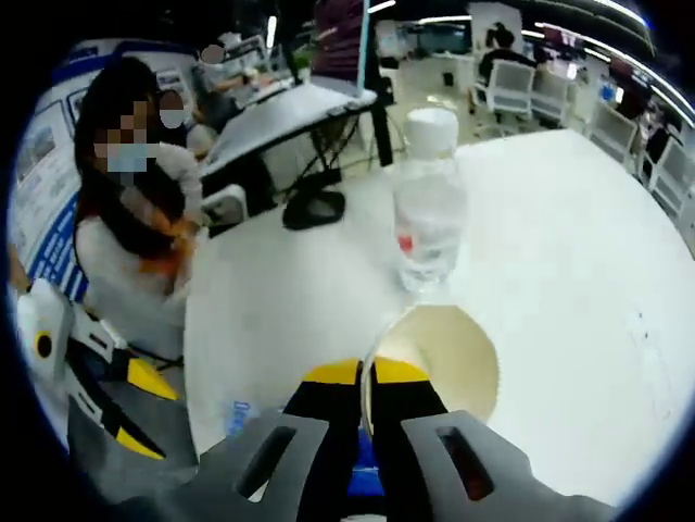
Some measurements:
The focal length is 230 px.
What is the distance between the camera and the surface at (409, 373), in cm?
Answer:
8.6 cm
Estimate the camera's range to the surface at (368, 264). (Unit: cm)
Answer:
26.8 cm
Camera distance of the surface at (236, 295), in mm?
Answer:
274 mm
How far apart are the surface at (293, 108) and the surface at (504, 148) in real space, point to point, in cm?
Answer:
43.1 cm
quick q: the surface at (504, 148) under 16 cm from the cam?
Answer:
no
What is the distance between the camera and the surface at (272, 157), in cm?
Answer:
148.8 cm
